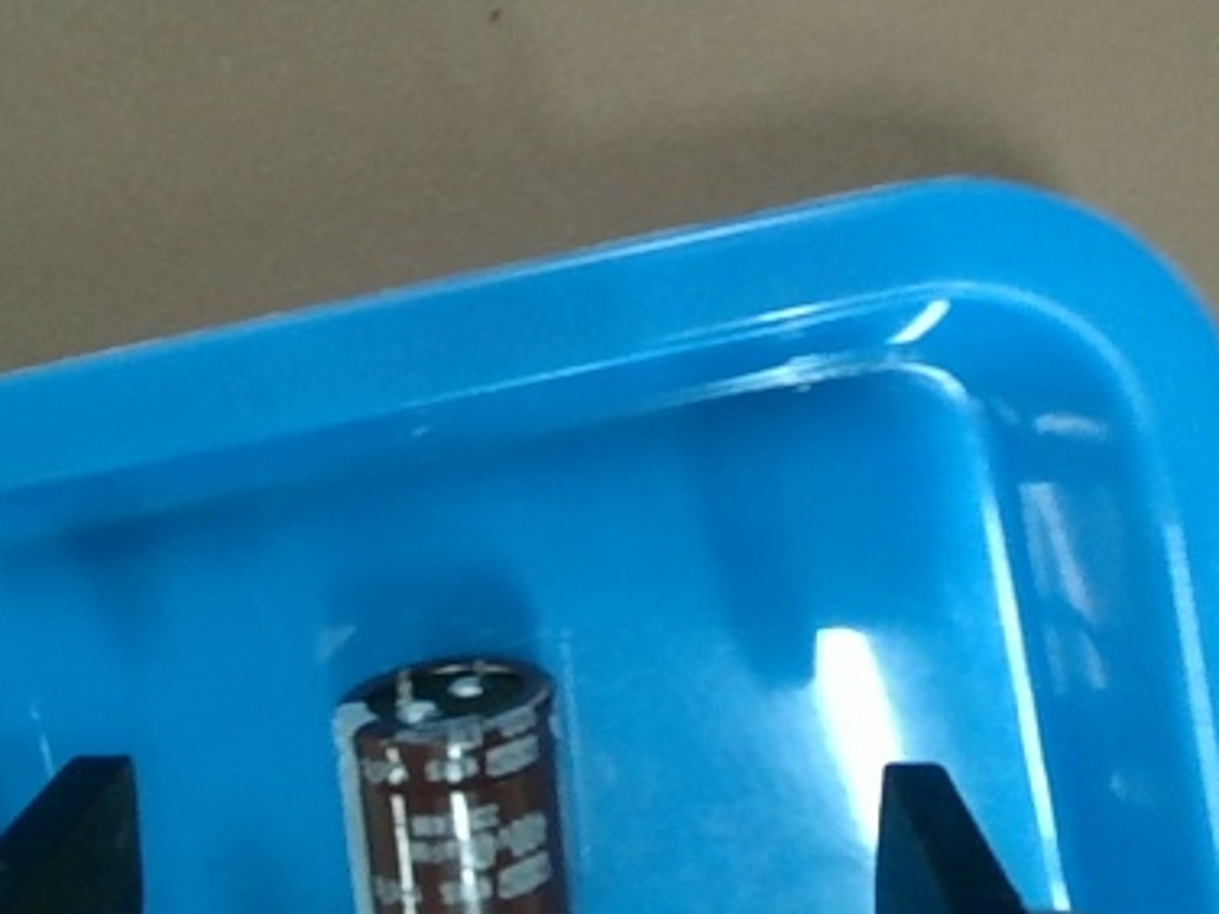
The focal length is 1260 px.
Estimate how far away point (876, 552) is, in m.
0.183
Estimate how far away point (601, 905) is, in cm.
18.9
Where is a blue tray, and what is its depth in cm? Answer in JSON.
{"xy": [831, 487], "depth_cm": 18.2}
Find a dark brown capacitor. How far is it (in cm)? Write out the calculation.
Location: (442, 743)
Endpoints: (353, 873), (563, 856)
Apparent span = √((563 − 353)² + (873 − 856)²) = 211 px
Physical span ≈ 2.7 cm
Distance from the camera = focal length × physical span / apparent span = 1260 × 2.7 / 211 = 16.1 cm
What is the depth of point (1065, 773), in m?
0.182
